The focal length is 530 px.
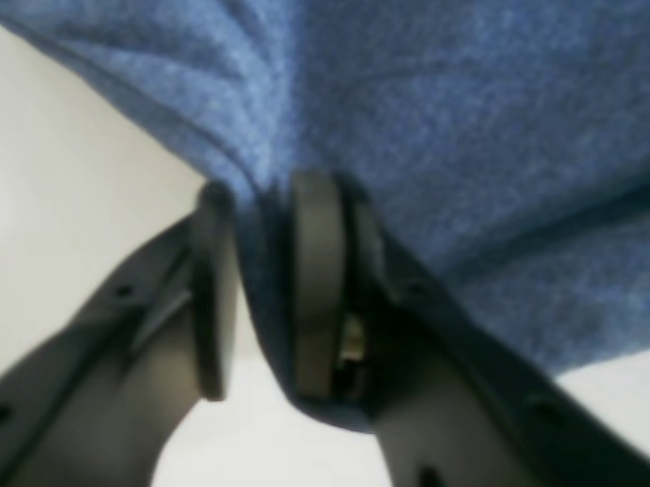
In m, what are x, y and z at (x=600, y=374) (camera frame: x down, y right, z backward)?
(0.042, 0.088, -0.180)

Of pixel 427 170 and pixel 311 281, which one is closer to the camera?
pixel 311 281

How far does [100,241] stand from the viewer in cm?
18.4

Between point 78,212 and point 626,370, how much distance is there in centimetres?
19.1

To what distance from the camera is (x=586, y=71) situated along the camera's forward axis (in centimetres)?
14.1

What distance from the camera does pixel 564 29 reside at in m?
0.139

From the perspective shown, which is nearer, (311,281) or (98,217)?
(311,281)

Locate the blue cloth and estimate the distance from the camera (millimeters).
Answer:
(525, 75), 142 millimeters

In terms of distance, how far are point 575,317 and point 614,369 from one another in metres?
0.051

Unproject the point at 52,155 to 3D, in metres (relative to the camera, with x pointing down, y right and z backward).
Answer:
(-0.031, -0.096, -0.179)

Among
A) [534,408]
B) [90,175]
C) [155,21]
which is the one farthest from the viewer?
[90,175]

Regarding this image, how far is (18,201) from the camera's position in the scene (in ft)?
0.607

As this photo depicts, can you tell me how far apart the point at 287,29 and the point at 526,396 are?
11.2cm

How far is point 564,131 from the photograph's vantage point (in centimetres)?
14.2

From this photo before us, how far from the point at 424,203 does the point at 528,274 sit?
0.033 metres

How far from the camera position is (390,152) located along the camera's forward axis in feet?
0.479

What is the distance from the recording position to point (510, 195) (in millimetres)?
146

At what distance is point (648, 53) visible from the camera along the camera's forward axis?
0.138 metres
